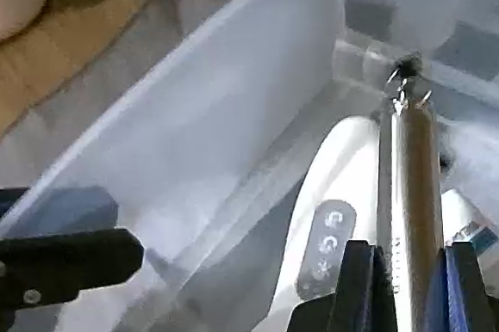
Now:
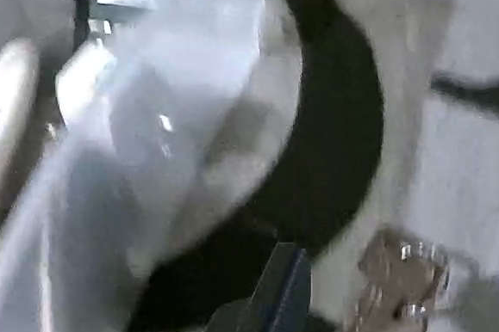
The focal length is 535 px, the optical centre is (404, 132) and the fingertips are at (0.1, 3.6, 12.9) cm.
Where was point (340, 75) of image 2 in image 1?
out of view
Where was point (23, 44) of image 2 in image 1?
[365, 125]
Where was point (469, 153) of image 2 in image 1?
out of view
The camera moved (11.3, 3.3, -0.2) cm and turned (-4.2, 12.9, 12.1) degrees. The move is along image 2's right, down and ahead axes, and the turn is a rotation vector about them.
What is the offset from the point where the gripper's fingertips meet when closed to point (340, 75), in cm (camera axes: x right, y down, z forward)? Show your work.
Same point in image 1: out of view, so can't triangulate
Depth by eye: about 22.3 cm
Right of the camera = (x - centre x) * depth / focal length = (340 - 404) * 22.3 / 535 = -2.7 cm
Down from the camera = (y - centre y) * depth / focal length = (75 - 132) * 22.3 / 535 = -2.4 cm
From the fingertips = (right, down, depth) - fingertips = (-2.7, -2.4, 22.3) - (0.1, 3.6, 12.9) = (-2.8, -6.0, 9.4) cm
If I closed now, would that point be between the fingertips? no
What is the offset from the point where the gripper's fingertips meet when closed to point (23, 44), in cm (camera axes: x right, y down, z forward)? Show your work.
Same point in image 1: (365, 125)
Lens distortion: too large to triangulate
Depth by eye: about 20.1 cm
Right of the camera: about -17.8 cm
Down from the camera: about -4.1 cm
From the fingertips = (right, down, depth) - fingertips = (-17.8, -4.1, 20.1) - (0.1, 3.6, 12.9) = (-17.9, -7.7, 7.2) cm
If I closed now, would that point be between the fingertips? no
